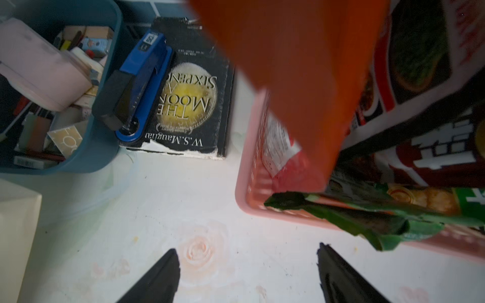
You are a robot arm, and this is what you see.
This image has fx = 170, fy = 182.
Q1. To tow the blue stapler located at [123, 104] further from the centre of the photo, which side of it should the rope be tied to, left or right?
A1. left

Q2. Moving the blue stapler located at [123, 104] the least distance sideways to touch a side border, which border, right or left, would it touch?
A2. left

